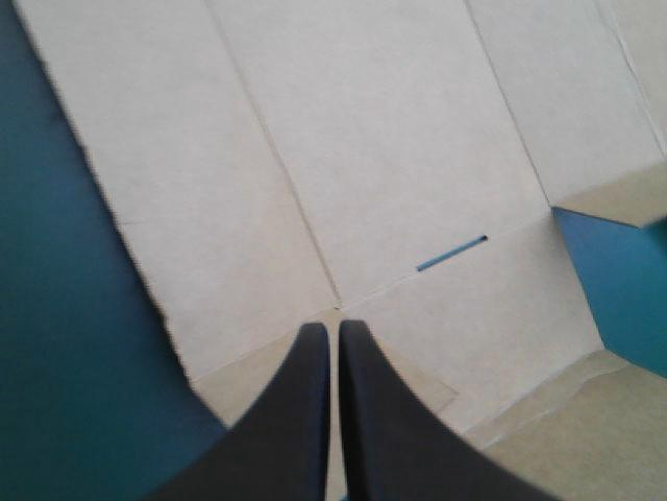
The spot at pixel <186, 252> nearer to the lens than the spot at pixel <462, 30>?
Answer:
yes
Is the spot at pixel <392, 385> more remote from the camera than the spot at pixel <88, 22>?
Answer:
no
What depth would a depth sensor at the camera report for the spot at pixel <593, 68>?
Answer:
16.3 inches
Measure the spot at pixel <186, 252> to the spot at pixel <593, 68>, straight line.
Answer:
13.6 inches
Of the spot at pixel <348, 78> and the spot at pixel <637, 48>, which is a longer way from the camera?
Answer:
the spot at pixel <637, 48>
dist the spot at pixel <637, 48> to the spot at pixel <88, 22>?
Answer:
16.3 inches
